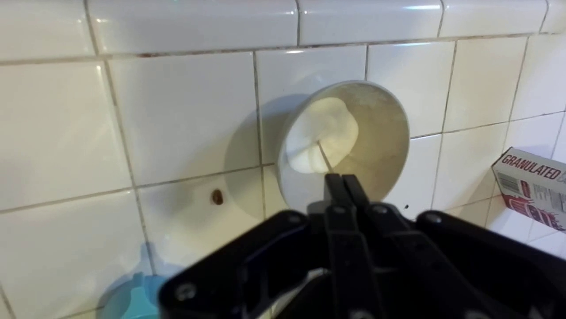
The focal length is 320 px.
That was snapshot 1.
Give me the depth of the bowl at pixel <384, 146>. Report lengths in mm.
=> Approx. 314 millimeters.
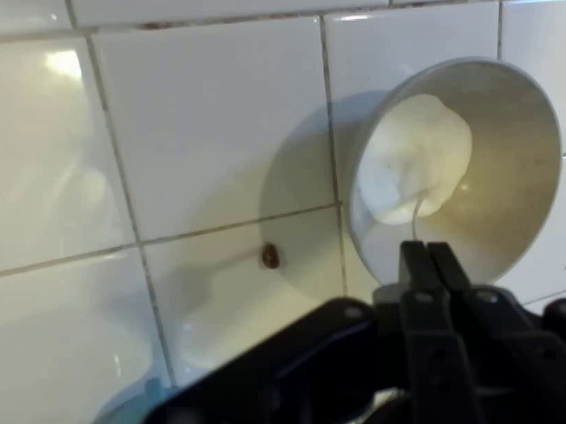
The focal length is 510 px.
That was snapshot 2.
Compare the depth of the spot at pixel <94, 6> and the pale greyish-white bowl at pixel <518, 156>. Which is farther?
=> The pale greyish-white bowl at pixel <518, 156>.
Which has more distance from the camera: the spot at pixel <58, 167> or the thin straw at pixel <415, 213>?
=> The thin straw at pixel <415, 213>.
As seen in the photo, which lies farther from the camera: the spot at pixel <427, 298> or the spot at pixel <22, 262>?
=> The spot at pixel <22, 262>.
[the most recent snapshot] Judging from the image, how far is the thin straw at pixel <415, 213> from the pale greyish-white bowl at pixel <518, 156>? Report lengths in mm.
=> Approx. 70 millimeters.
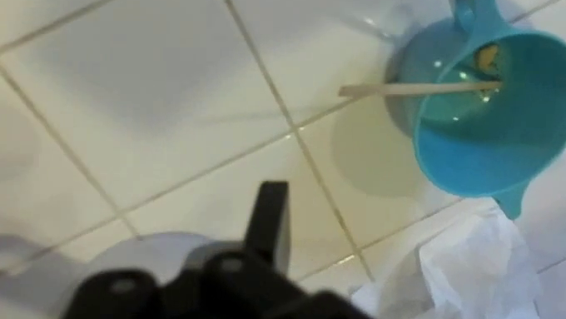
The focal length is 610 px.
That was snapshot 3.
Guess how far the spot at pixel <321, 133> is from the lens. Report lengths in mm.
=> Approx. 360 millimeters.
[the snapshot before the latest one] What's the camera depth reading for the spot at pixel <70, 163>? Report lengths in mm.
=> Approx. 252 millimeters.
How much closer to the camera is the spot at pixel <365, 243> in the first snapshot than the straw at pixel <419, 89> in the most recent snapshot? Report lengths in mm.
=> 206 millimeters.
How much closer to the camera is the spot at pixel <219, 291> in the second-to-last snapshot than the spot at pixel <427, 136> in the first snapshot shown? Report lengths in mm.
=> 82 millimeters.
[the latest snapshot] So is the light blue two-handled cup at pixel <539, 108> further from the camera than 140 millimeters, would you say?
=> Yes.
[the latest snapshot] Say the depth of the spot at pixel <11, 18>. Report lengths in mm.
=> Approx. 291 millimeters.
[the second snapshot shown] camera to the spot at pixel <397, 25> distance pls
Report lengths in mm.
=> Approx. 274 millimeters.
